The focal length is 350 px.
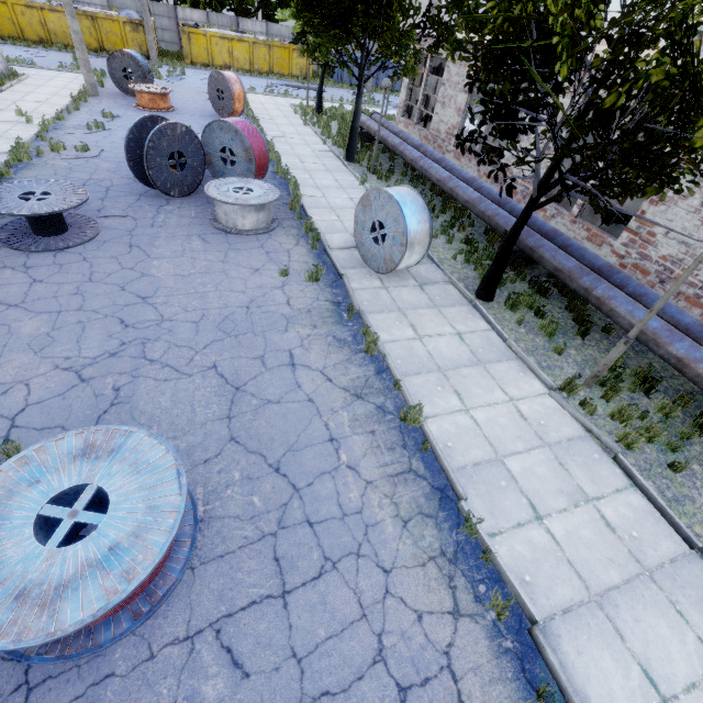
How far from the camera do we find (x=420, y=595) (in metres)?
4.17

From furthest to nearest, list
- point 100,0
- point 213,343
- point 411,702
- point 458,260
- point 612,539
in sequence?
point 100,0, point 458,260, point 213,343, point 612,539, point 411,702

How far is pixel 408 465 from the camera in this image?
17.8 feet

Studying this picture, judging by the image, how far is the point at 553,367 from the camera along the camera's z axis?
7668 millimetres

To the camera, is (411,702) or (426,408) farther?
(426,408)

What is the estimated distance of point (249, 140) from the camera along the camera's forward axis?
11.2 meters

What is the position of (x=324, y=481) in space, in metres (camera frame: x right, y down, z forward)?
(-0.39, 1.86, 5.04)

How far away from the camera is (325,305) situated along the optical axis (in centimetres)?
812

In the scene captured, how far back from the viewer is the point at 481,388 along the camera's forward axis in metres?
6.88

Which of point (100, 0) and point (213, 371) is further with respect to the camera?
point (100, 0)

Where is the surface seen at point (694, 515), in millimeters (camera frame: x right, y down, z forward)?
(5360, 2564, 5488)

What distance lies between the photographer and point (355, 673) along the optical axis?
359 centimetres

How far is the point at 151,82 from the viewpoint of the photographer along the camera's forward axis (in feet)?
66.0

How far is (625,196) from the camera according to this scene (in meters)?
5.56

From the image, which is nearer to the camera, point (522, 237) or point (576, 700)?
point (576, 700)

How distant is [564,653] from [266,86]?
37378 mm

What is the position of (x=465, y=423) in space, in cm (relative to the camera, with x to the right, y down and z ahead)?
(200, 126, 618)

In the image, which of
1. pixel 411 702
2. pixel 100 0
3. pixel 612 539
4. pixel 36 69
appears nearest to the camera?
pixel 411 702

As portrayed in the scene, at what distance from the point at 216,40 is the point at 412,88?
2227 centimetres

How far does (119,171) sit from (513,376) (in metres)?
14.0

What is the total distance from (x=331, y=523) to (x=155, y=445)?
7.87 ft

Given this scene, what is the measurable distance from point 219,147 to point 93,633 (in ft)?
41.3

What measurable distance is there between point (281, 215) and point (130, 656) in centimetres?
1081
